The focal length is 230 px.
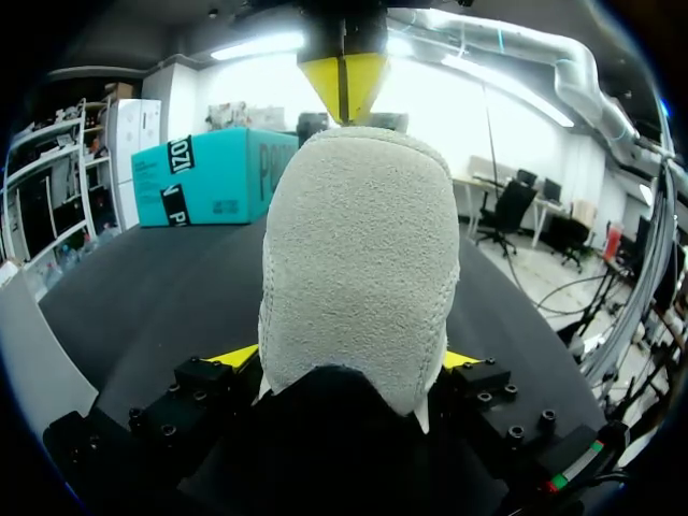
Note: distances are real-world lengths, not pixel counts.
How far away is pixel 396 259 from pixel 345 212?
0.019 meters

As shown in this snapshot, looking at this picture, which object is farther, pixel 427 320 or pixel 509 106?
pixel 509 106

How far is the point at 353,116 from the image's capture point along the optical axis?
9.0 cm

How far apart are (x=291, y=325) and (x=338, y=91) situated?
0.326ft

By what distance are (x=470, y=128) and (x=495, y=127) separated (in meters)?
0.483

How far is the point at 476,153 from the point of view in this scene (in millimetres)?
2705

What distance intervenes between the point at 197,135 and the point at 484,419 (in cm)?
42.7

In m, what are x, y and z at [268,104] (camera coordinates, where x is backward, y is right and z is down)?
(-2.456, -1.054, -2.206)

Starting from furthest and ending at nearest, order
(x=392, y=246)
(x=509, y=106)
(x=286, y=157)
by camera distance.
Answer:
1. (x=509, y=106)
2. (x=286, y=157)
3. (x=392, y=246)

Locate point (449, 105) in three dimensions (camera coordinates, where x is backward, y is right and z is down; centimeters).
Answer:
(-239.6, 150.4, -225.0)

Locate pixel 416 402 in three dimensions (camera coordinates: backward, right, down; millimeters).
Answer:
(-66, 25, 49)

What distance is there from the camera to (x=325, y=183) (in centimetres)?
6.0

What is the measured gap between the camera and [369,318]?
62 mm

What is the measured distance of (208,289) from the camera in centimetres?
18.5

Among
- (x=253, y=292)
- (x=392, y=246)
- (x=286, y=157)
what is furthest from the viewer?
(x=286, y=157)

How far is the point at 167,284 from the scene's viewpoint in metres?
0.182

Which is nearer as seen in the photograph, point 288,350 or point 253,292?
point 288,350

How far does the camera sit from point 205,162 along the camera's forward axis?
0.933 feet

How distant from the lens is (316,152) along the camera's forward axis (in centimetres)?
6.1

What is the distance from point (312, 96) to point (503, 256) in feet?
10.393

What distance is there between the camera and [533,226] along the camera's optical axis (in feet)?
10.376

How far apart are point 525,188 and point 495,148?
4.511ft
